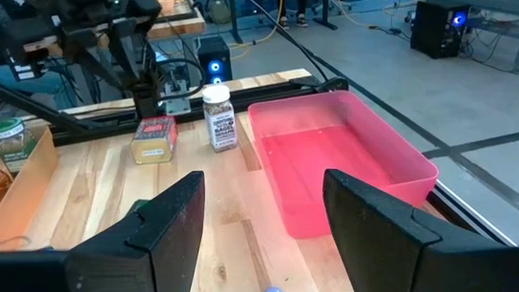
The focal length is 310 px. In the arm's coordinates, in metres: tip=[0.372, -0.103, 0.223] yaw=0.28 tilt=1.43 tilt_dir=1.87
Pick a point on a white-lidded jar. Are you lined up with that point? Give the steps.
White-lidded jar: at (217, 117)
Where the gripper would land if lowered vertically: below the image
Error right in the image ≈ -0.072 m
Error up in the image ≈ 0.387 m
Image right, in the arm's axes = (cos(yaw), sin(yaw)) = (cos(0.28), sin(0.28)) = (0.961, 0.276)
Image up, in the arm's axes = (-sin(yaw), cos(yaw)) = (-0.276, 0.961)
Move = error right × image right + error up × image up = -0.072 × (0.961, 0.276) + 0.387 × (-0.276, 0.961) = (-0.176, 0.352) m
Goal = tip + move = (0.372, -0.103) + (-0.176, 0.352) = (0.196, 0.249) m
Length of the move = √((-0.176)² + 0.352²) = 0.394 m
Lined up (within 0.02 m)? 0.394 ≥ 0.02, so no
